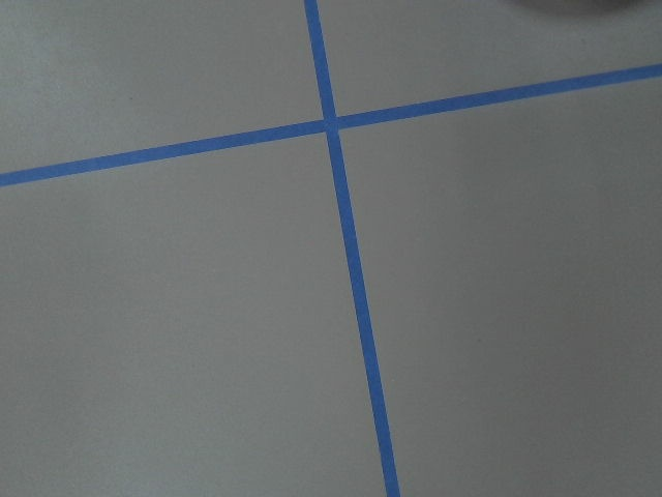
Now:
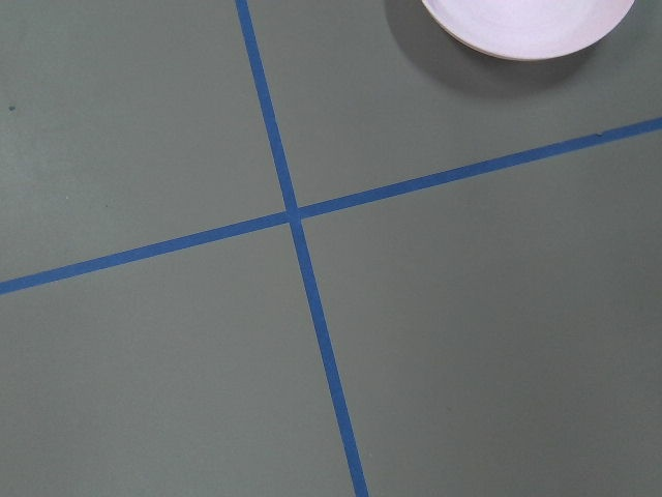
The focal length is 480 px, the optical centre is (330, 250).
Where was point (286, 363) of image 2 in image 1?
[311, 282]
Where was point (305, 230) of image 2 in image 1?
[343, 142]
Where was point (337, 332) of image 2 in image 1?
[368, 254]
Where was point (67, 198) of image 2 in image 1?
[89, 87]
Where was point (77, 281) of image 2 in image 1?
[94, 176]
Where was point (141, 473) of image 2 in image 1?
[151, 382]
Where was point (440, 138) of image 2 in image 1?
[497, 53]
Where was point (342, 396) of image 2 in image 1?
[368, 320]
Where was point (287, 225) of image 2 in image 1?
[323, 134]
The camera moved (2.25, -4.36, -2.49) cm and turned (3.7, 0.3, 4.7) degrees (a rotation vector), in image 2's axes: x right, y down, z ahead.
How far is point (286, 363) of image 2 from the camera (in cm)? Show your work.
Match in image 1: (311, 282)
Lens distortion: small
Without the rotation = (311, 282) rotated by (-3.7, -0.3, -4.7) degrees = (312, 315)
Parallax in y = 315 - 363 = -48 px
Pixels from centre = 315 - 250 = 65 px
Depth = (focal length · move down - pixels from centre · move ahead) / parallax = (480 · (-4.36) - 65 · (-2.49)) / (-48) = (-2092.8 - (-161.85)) / (-48) = -1930.95 / (-48) = 40.2 cm
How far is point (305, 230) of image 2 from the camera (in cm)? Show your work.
Match in image 1: (343, 142)
Lens distortion: small
Without the rotation = (343, 142) rotated by (-3.7, -0.3, -4.7) degrees = (333, 174)
Parallax in y = 174 - 230 = -56 px
Pixels from centre = 174 - 250 = -76 px
Depth = (focal length · move down - pixels from centre · move ahead) / parallax = (480 · (-4.36) - (-76) · (-2.49)) / (-56) = (-2092.8 - 189.24) / (-56) = -2282.04 / (-56) = 40.8 cm
